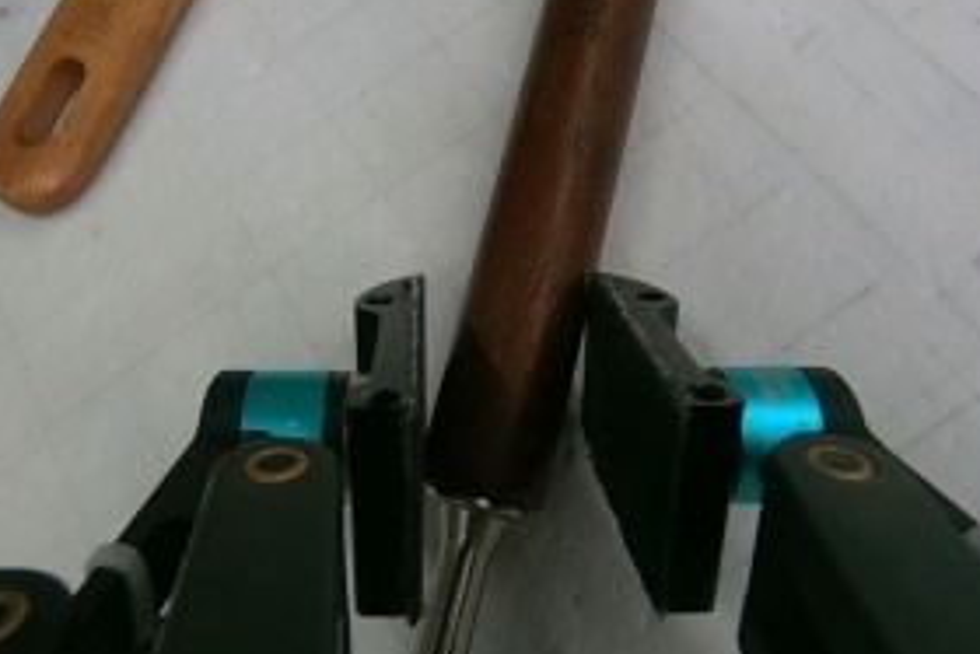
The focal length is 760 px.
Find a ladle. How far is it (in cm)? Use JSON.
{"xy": [544, 211], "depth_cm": 9.3}
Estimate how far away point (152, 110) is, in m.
0.150
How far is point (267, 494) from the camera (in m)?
0.062
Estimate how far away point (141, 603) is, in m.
0.061
